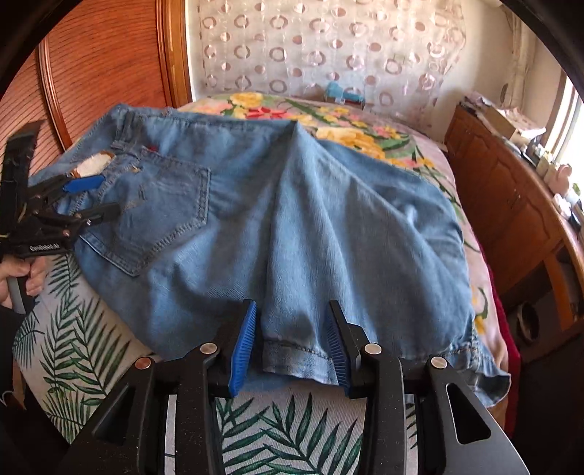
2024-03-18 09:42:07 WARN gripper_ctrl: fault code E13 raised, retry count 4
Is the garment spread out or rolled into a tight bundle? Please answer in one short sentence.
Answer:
The garment is spread out.
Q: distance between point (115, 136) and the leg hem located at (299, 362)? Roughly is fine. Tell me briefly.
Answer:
My estimate is 401 millimeters.
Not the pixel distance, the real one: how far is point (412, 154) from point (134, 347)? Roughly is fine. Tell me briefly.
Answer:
My estimate is 1107 millimeters.
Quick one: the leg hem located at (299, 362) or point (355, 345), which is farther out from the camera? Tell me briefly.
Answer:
My answer is the leg hem located at (299, 362).
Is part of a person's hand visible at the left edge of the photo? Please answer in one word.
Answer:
Yes
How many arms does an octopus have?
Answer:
Eight arms
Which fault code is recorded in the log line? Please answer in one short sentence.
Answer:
The recorded fault code is E13.
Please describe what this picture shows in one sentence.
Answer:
A pair of blue denim trousers lies across a surface covered with leaf and flower patterned fabric, with dark gripper jaws in the foreground and a patterned curtain and wooden furniture behind.
